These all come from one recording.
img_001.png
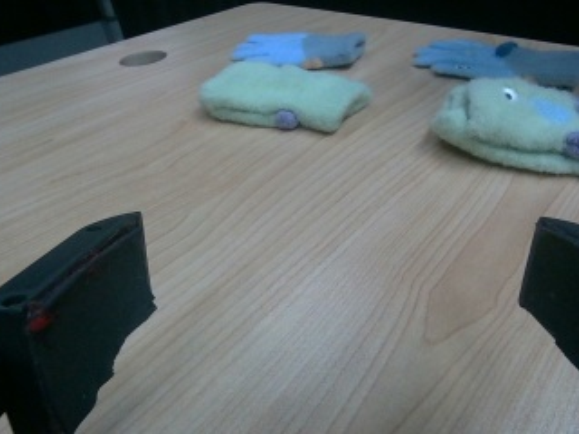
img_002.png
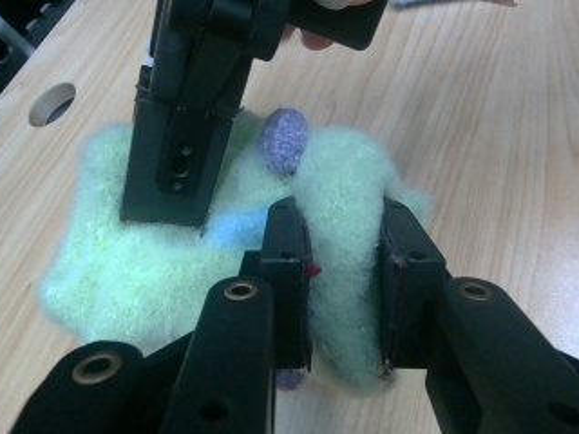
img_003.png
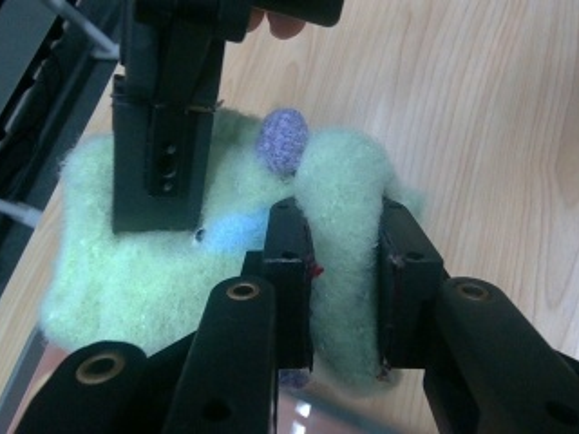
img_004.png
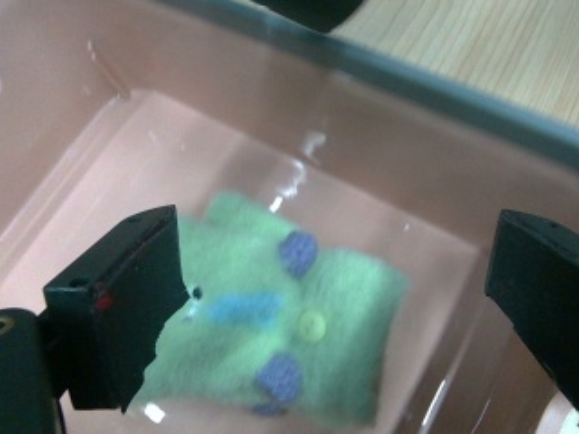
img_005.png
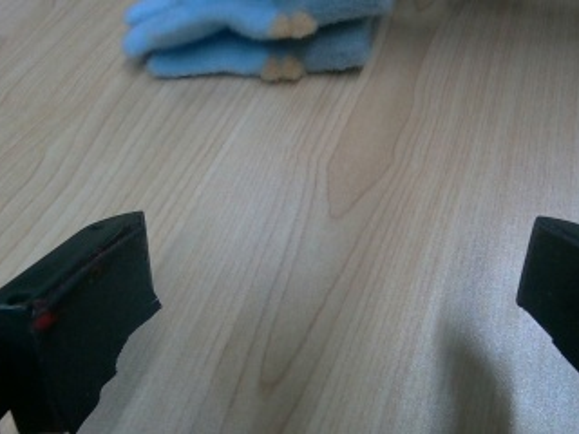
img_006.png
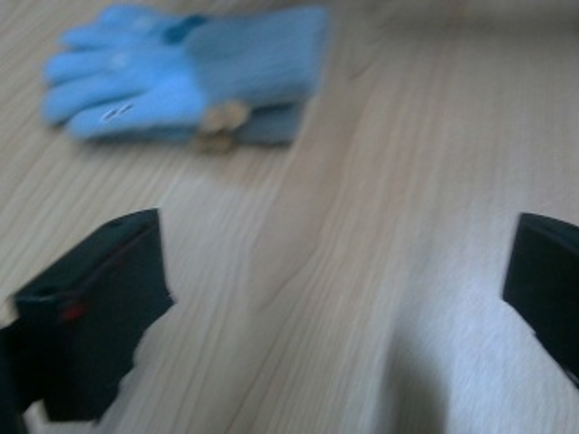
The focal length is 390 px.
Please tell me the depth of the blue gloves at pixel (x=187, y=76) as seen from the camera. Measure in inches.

6.8 in

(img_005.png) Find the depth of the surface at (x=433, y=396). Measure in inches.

4.0 in

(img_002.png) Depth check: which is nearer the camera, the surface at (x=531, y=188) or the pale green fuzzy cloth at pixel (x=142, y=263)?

The pale green fuzzy cloth at pixel (x=142, y=263)

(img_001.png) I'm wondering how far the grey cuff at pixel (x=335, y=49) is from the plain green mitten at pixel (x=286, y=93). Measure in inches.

4.2 in

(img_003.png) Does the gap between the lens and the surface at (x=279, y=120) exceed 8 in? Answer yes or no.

No

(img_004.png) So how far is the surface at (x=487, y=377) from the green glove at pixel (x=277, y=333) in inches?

3.6 in

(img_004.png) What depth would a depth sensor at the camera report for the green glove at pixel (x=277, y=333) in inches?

5.5 in

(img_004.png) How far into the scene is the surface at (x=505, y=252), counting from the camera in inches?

3.5 in

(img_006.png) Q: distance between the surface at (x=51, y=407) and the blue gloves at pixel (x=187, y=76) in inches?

5.6 in

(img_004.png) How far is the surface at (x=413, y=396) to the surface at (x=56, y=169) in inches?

8.8 in

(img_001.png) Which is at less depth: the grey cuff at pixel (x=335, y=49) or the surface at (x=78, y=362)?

The surface at (x=78, y=362)

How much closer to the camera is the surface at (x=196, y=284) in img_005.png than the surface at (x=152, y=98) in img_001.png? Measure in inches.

7.9 in

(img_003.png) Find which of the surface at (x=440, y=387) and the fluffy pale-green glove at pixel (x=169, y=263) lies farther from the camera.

The fluffy pale-green glove at pixel (x=169, y=263)

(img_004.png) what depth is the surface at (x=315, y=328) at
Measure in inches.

5.4 in

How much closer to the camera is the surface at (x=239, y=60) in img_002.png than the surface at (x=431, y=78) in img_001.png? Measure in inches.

9.4 in

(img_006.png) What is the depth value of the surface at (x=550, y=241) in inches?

3.0 in

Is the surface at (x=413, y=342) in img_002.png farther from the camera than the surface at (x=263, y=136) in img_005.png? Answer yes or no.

No

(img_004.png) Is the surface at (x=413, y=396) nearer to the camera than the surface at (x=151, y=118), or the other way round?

The surface at (x=413, y=396)

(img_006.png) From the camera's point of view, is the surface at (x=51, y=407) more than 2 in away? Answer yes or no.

Yes

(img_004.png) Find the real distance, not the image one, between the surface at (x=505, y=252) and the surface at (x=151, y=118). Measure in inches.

8.1 in

